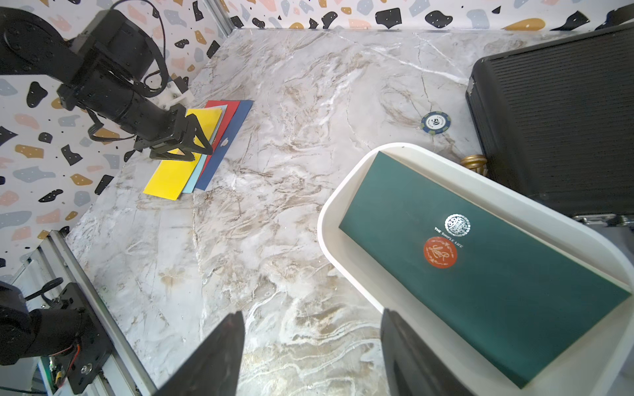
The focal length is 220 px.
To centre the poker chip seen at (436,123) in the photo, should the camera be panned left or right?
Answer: Right
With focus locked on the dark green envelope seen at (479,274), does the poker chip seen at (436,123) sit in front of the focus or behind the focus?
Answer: Behind the focus
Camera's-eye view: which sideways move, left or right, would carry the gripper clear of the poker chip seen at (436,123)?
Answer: Left
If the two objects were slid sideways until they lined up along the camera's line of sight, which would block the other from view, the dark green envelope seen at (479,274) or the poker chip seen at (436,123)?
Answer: The dark green envelope
